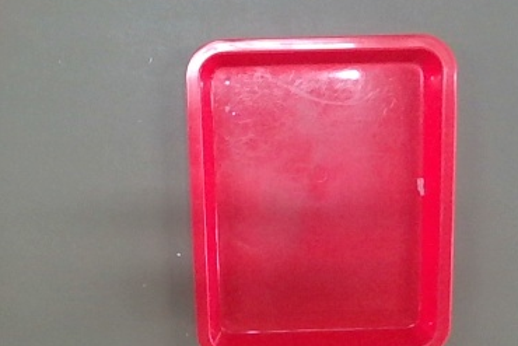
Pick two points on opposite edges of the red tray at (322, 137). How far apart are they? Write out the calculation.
Physical span ≈ 26.4 cm
Opposite edges: (193, 204), (452, 196)
Span in the image = sqrt((452 - 193)^2 + (204 - 196)^2) = 259 px
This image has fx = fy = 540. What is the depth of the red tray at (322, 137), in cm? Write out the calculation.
Distance = focal length * physical span / span in the image = 540 * 26.4 / 259 = 55.0 cm
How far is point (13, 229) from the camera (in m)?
0.580
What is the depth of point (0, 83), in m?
0.558
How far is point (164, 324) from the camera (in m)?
0.595
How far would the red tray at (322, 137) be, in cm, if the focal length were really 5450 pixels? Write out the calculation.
Distance = focal length * physical span / span in the image = 5450 * 26.4 / 259 = 555.5 cm
